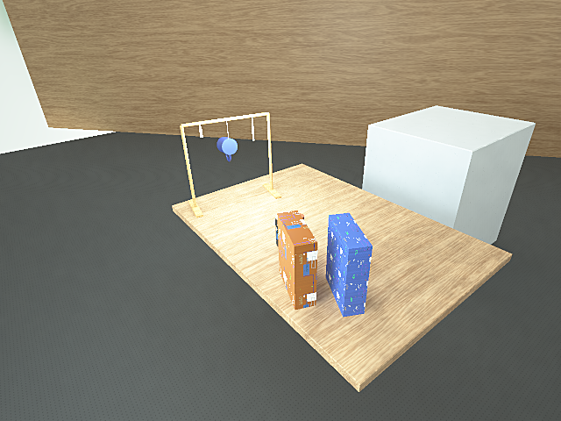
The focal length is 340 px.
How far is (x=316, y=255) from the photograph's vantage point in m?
0.890

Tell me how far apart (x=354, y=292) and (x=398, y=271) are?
0.270 m

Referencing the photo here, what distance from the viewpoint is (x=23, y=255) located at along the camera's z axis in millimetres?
2264

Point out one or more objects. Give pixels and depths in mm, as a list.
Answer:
- mug (227,146): 1428 mm
- box (348,263): 848 mm

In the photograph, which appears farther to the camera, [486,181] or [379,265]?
[486,181]

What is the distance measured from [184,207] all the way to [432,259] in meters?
1.018

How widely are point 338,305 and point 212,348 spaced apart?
861 millimetres

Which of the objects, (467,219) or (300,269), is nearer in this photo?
(300,269)

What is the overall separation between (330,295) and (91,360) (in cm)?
120.8

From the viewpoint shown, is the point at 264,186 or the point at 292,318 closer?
the point at 292,318

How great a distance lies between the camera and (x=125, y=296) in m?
1.896

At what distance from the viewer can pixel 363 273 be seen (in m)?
0.872

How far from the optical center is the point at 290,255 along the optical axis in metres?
0.914

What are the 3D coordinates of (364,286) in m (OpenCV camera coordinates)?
(0.218, 0.198, 0.895)

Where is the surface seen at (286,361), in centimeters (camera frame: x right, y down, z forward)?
(2.5, 66.5, 151.0)

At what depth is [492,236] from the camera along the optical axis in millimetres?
2167

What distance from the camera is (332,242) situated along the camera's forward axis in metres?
0.960

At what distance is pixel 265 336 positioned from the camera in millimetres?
1634
